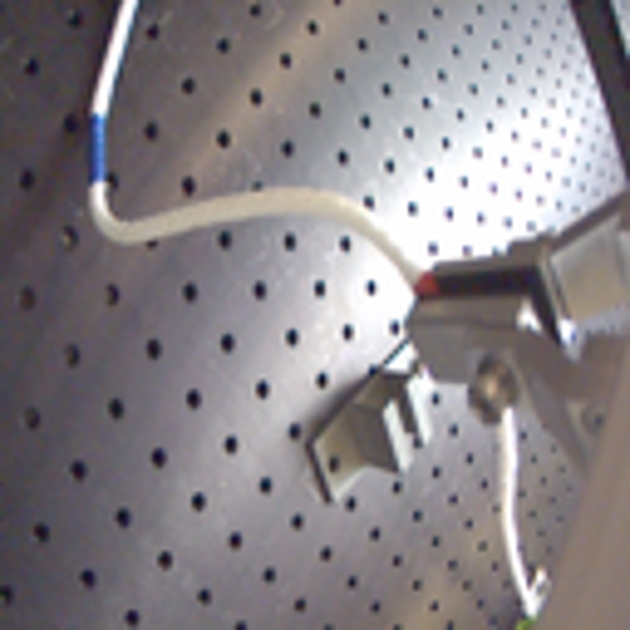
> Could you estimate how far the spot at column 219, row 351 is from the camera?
roughly 227mm
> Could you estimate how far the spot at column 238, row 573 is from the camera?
roughly 232mm
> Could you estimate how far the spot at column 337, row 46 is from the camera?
roughly 268mm
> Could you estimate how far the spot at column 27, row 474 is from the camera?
roughly 177mm
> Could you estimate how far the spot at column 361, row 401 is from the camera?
roughly 268mm
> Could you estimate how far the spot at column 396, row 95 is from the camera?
roughly 295mm
